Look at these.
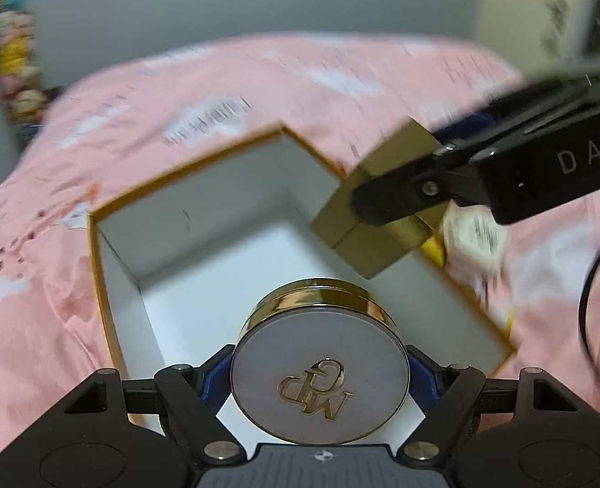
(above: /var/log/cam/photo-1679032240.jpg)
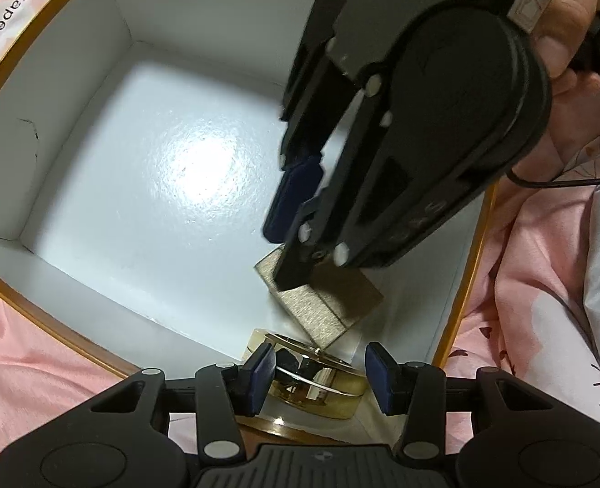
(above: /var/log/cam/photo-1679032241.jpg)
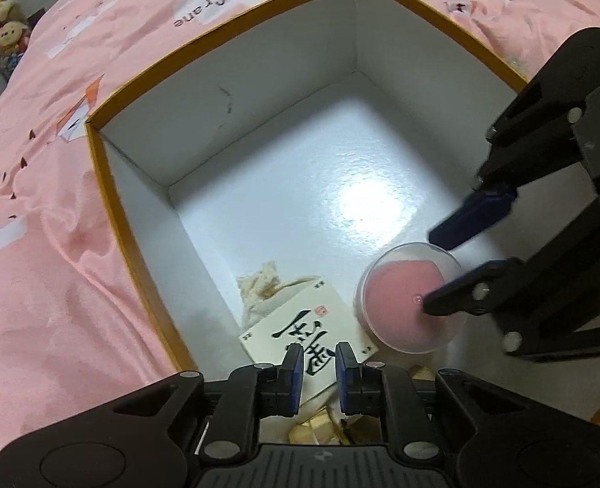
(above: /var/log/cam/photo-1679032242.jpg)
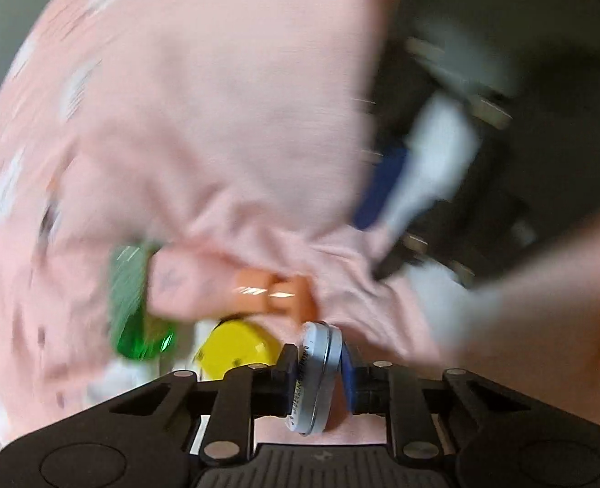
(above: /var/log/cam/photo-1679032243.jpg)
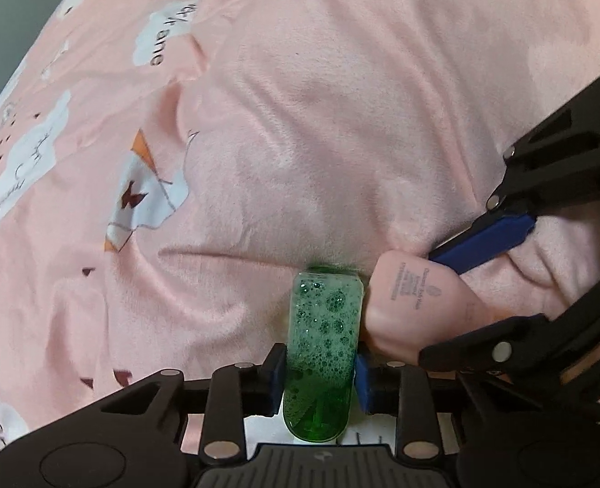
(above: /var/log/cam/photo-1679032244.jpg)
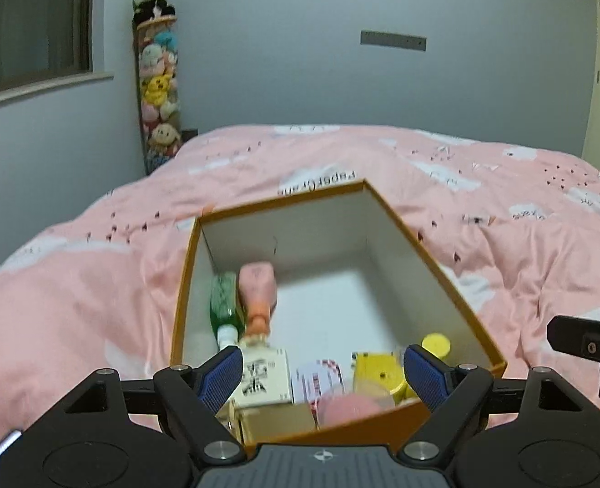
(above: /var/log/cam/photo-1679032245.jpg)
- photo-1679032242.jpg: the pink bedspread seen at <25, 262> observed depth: 19.0cm
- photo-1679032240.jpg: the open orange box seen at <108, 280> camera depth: 28.2cm
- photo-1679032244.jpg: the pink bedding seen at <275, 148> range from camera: 15.0cm
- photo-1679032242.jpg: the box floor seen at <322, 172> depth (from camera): 26.8cm
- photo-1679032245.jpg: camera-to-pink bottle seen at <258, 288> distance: 39.2cm
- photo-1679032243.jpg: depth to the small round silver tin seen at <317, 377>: 13.5cm
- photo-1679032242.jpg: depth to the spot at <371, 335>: 20.0cm
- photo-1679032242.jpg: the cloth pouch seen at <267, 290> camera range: 22.0cm
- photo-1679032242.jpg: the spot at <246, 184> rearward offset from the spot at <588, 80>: 18.8cm
